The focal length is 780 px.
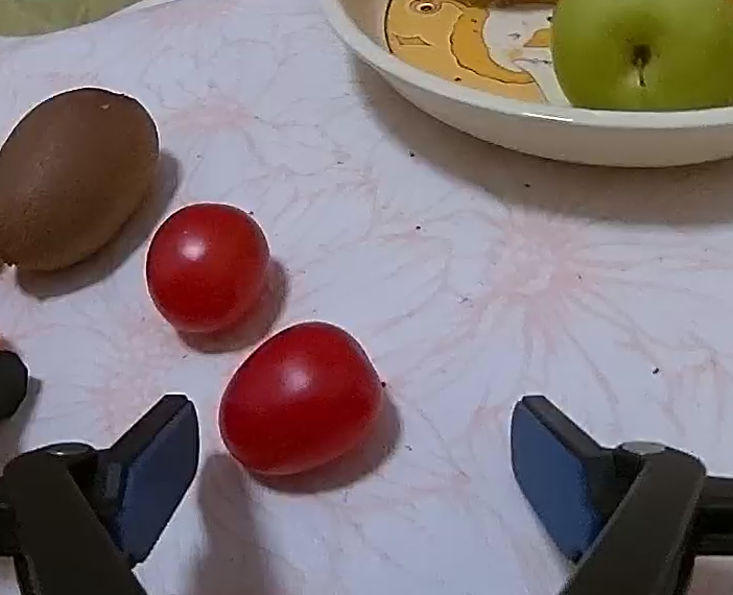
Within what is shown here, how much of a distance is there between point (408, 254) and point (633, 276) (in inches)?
2.34

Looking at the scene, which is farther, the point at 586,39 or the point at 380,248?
the point at 380,248

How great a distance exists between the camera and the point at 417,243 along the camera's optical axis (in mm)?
210

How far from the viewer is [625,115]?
173 mm

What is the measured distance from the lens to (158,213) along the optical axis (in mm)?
235

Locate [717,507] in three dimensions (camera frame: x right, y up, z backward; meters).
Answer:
(0.044, -0.027, -0.089)

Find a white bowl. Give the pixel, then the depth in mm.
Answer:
[610,134], 177 mm

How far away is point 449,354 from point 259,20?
0.179 m

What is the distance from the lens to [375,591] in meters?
0.153

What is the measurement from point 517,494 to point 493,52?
0.500 feet

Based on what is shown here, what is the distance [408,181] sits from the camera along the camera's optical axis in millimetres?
224

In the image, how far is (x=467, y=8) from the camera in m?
0.270

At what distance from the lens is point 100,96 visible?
22.6cm

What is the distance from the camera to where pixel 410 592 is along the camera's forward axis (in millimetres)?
151

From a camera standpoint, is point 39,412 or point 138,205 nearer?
point 39,412

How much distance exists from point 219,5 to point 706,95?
213 millimetres

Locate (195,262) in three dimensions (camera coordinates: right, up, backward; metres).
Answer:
(-0.042, 0.008, -0.188)

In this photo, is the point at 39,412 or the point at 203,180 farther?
the point at 203,180
